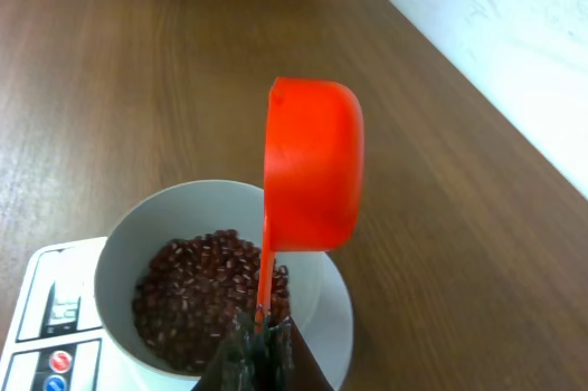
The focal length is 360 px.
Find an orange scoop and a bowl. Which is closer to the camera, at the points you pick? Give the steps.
Orange scoop: pixel (313, 135), depth: about 10.0 cm
Bowl: pixel (195, 208), depth: about 24.0 cm
Depths: 10.0 < 24.0
Closer to the camera: orange scoop
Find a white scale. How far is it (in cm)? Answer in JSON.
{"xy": [63, 362], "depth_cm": 22.1}
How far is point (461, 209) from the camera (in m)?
0.36
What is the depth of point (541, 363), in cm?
26.4
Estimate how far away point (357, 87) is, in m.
0.48
